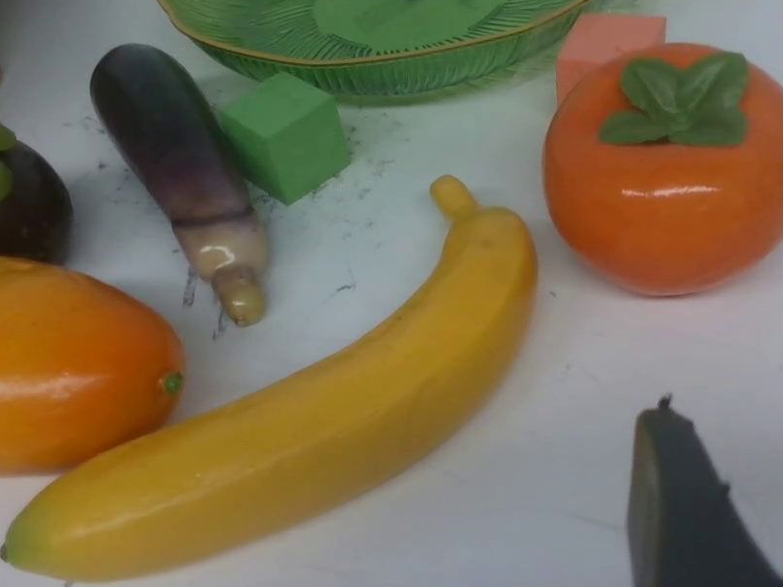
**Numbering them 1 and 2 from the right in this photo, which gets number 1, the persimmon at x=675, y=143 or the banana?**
The persimmon

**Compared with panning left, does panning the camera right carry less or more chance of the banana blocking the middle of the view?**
Less

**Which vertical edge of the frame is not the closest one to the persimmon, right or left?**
Left

